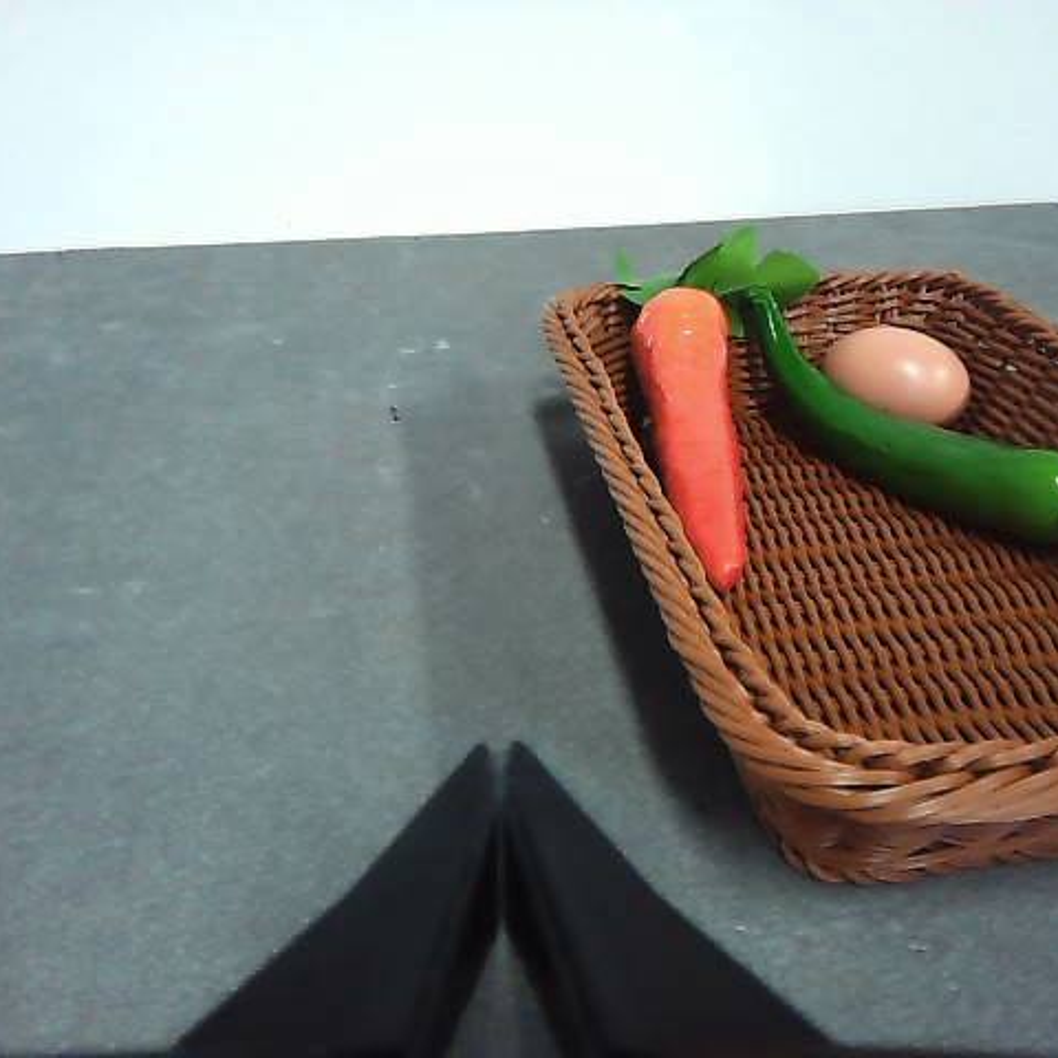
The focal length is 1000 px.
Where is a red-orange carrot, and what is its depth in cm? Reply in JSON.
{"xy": [677, 336], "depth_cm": 39.3}
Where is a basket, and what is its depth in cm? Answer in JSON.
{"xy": [937, 695], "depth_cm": 29.5}
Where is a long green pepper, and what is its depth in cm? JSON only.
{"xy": [1030, 494], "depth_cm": 33.6}
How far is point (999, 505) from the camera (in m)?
0.34
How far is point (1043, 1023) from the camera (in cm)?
22.2
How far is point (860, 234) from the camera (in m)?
0.70
